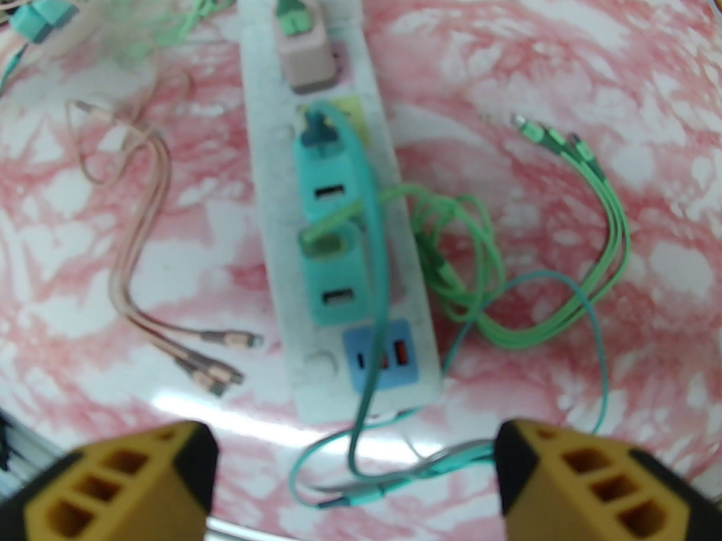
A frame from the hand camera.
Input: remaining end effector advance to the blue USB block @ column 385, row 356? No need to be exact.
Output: Around 9 centimetres
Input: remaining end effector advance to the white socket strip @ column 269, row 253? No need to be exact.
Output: Around 12 centimetres
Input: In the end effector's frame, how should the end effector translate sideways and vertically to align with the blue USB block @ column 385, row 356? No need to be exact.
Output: Right: 1 centimetre, down: 5 centimetres
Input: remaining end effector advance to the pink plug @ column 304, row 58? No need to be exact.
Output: Around 14 centimetres
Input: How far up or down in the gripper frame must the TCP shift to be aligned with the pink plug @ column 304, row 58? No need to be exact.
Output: Up: 9 centimetres
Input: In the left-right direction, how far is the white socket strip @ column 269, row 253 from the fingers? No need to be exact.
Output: Left: 5 centimetres
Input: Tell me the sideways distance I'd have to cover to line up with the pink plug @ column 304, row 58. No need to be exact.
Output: Left: 3 centimetres
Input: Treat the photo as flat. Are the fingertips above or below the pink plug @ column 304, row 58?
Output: Below
